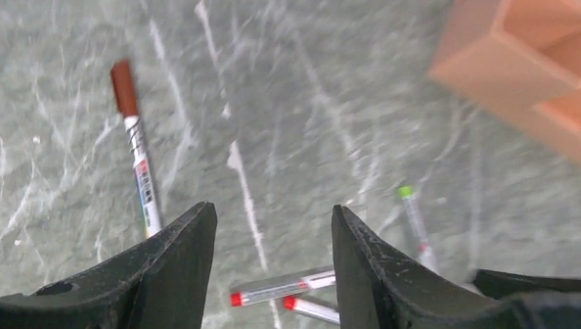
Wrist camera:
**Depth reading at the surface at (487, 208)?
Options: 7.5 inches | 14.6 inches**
14.6 inches

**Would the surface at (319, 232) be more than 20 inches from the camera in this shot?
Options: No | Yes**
No

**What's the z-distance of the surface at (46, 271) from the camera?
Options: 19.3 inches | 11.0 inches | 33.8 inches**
11.0 inches

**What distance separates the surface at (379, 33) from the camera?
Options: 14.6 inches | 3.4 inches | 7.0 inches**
14.6 inches

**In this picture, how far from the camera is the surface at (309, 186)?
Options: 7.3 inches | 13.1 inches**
13.1 inches

